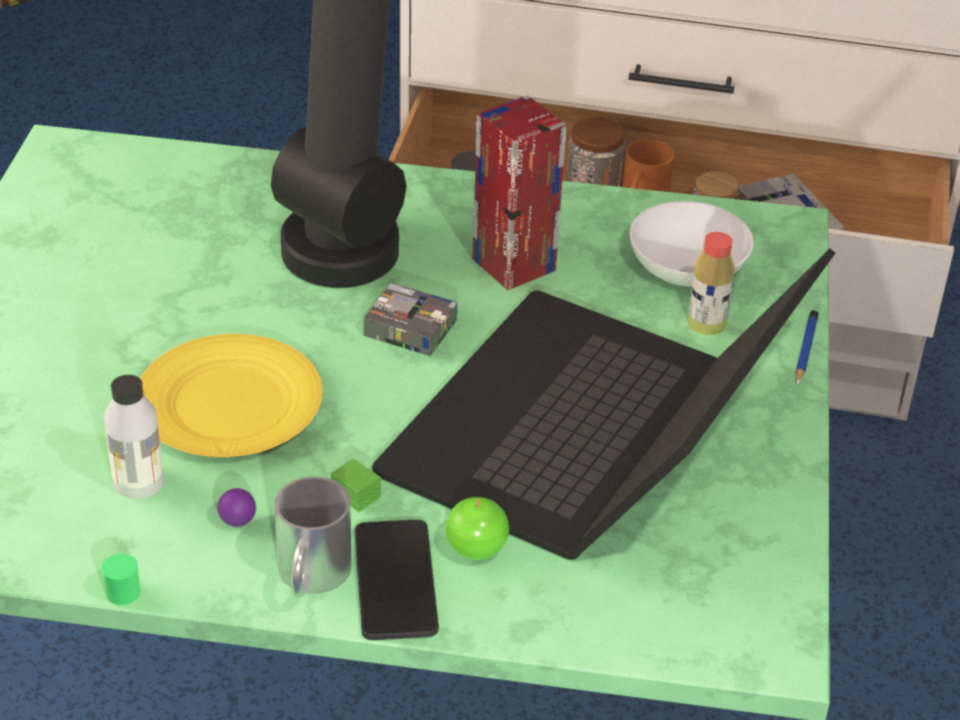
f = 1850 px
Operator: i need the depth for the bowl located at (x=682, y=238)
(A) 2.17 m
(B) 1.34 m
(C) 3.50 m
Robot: A
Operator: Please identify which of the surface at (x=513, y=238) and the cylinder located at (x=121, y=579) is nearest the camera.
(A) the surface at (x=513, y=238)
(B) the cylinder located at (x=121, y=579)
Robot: B
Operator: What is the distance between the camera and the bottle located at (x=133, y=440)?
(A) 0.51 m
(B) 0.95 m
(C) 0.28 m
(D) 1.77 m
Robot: D
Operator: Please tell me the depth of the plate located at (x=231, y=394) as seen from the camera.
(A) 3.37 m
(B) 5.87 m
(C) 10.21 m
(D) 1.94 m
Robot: D
